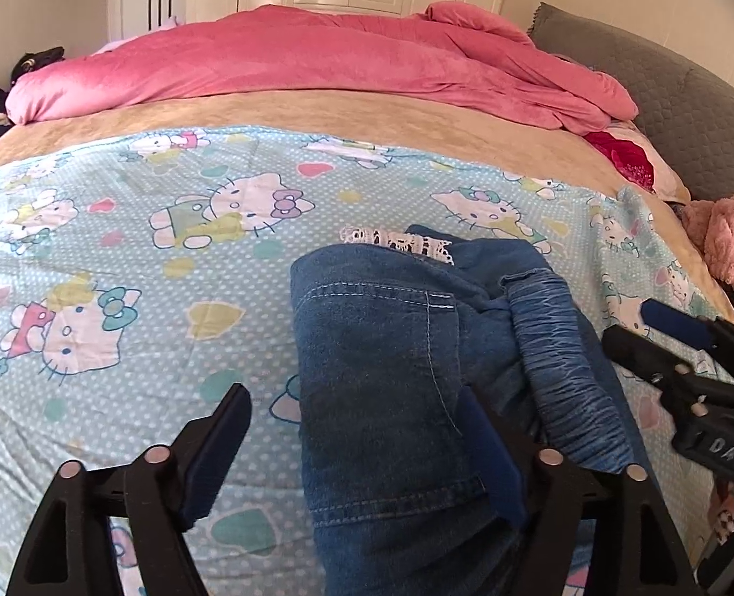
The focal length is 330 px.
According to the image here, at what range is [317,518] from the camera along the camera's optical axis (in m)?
0.093

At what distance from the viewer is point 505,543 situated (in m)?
0.075

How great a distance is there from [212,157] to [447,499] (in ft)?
1.150

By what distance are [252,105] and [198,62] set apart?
0.630 ft

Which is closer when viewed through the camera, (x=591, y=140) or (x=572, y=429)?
(x=572, y=429)

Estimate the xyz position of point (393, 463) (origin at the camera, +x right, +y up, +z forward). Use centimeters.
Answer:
(0.9, -5.3, 9.8)

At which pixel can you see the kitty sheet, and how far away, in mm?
[101, 264], 188 mm

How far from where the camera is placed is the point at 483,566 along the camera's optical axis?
2.77 inches

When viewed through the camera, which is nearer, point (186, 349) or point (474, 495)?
point (474, 495)

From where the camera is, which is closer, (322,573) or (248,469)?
(322,573)

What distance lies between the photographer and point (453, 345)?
13.8 centimetres

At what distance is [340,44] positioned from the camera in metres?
0.514

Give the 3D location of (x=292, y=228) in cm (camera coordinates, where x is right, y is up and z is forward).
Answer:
(-5.5, 5.2, 23.9)

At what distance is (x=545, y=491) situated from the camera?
0.191 feet

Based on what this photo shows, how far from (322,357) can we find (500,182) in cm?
32.9

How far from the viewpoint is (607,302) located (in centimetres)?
24.6

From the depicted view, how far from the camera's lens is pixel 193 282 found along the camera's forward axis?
19.3 centimetres

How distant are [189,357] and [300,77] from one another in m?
0.559
